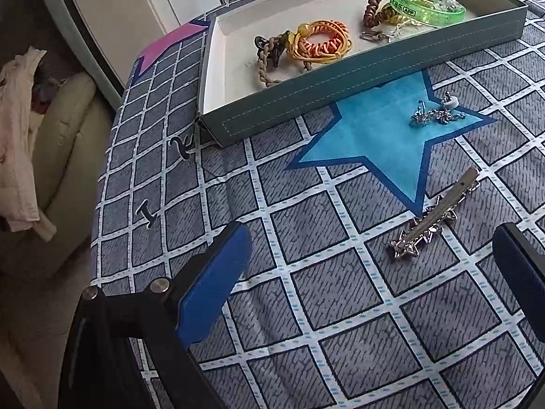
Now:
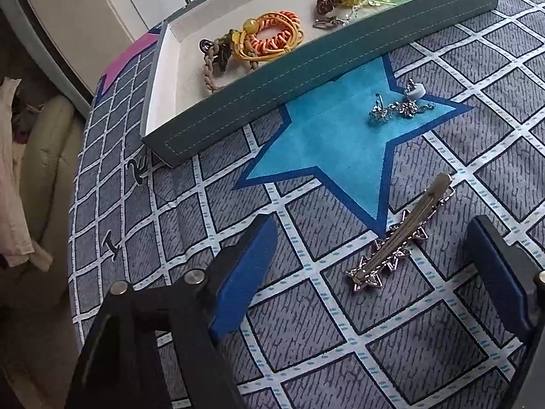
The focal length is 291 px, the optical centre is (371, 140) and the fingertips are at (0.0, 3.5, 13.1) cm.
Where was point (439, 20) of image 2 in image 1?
[472, 44]
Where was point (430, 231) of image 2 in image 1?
[459, 214]
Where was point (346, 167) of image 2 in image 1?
[390, 158]
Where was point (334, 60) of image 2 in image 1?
[381, 69]
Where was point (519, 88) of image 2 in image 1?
[536, 107]
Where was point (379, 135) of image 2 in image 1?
[418, 135]
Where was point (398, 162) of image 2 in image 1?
[434, 158]
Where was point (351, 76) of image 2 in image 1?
[395, 84]
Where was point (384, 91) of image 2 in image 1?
[424, 99]
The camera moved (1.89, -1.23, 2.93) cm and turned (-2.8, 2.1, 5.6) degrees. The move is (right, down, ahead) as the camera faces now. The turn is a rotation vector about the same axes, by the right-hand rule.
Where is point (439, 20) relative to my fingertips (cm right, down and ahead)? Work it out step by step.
Match in image 1: (472, 44)
Lens distortion: too large to triangulate
Depth ≈ 19.8 cm
Right of the camera ≈ 5.0 cm
Down from the camera ≈ -8.8 cm
From the fingertips = (right, down, depth) − fingertips = (5.0, -8.8, 19.8) − (0.0, 3.5, 13.1) = (5.0, -12.3, 6.7) cm
Between the fingers? no
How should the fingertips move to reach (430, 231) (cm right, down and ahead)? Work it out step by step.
Match in image 1: (459, 214)
Lens distortion: small
Corrected for the turn = (459, 214) rotated by (2.8, -2.1, -5.6) degrees = (453, 190)
Shift in y = 190 − 231 = -41 px
Pixels from centre = 190 − 140 = 50 px
Depth = (focal length × move down − pixels from centre × move ahead) / shift = (291 × (-1.23) − 50 × 2.93) / (-41) = (-357.93 − 146.5) / (-41) = -504.43 / (-41) = 12.3 cm
Right of the camera ≈ 2.6 cm
Down from the camera ≈ 4.1 cm
From the fingertips = (right, down, depth) − fingertips = (2.6, 4.1, 12.3) − (0.0, 3.5, 13.1) = (2.6, 0.6, -0.8) cm
Between the fingers? maybe
